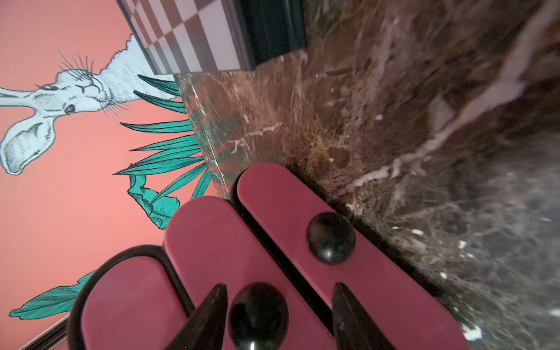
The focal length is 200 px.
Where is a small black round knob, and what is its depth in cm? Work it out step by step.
Location: (329, 235)
Edges: (315, 257), (345, 218)
Size in pixels = sqrt((345 - 315)**2 + (257 - 218)**2) = 49 px
True size ~ 2.9 cm
Depth = focal length * true size / size in pixels = 200 * 2.9 / 49 = 11.8 cm
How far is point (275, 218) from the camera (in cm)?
14.5
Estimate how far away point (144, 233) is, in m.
0.594
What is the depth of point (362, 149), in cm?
11.4
